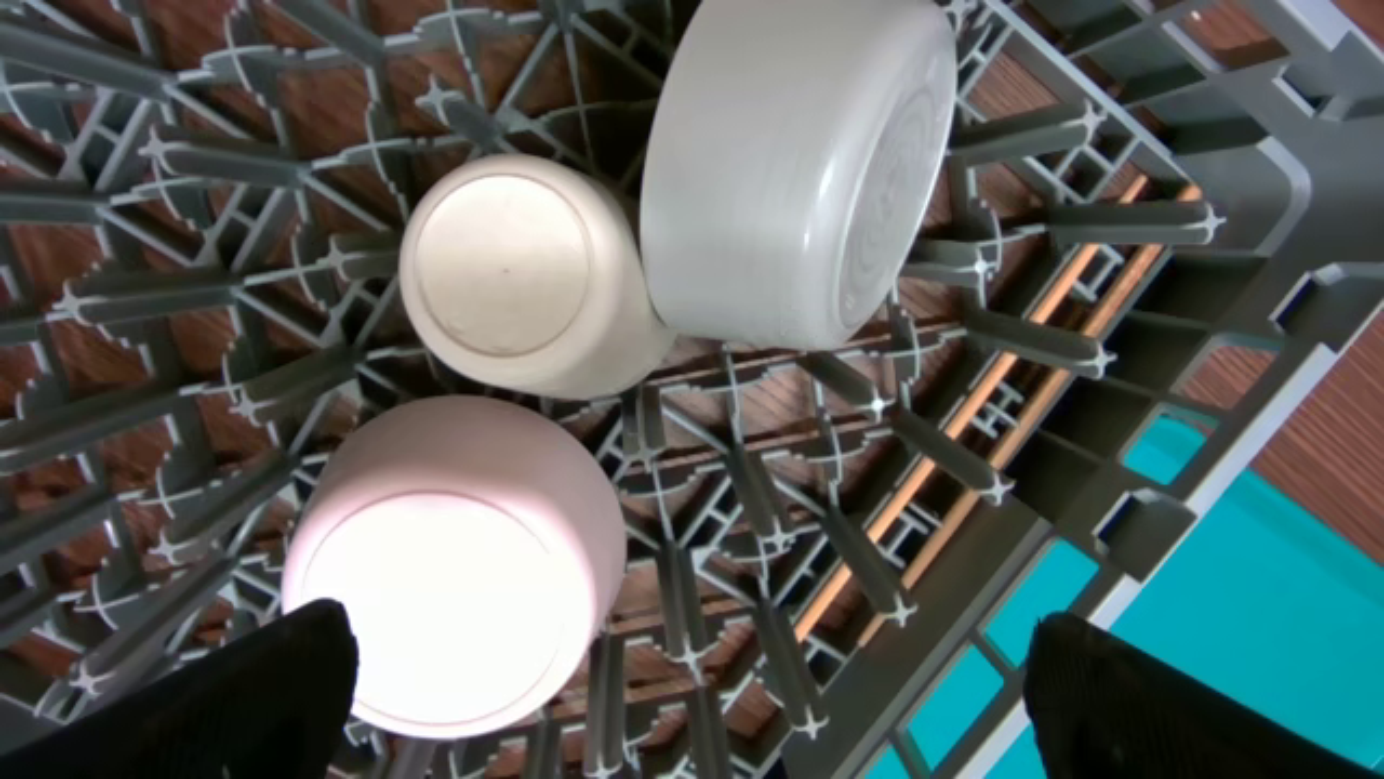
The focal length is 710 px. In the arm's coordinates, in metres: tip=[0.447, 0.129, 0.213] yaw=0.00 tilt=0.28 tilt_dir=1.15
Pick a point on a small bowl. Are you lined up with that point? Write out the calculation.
Small bowl: at (809, 89)
Spot straight below the gripper: (637, 379)
Gap right in the picture ≈ 0.036 m
Gap up in the picture ≈ 0.087 m
Picture right, in the arm's axes = (cos(yaw), sin(yaw)) = (cos(0.00), sin(0.00)) = (1.000, 0.000)
Picture up, in the arm's axes = (-sin(yaw), cos(yaw)) = (0.000, 1.000)
Move = gap right × picture right + gap up × picture up = 0.036 × (1.000, 0.000) + 0.087 × (0.000, 1.000) = (0.036, 0.087) m
Target = tip + move = (0.447, 0.129) + (0.036, 0.087) = (0.483, 0.216) m
Length of the move = √(0.036² + 0.087²) = 0.094 m
Lined up (within 0.02 m)? 0.094 ≥ 0.02, so no
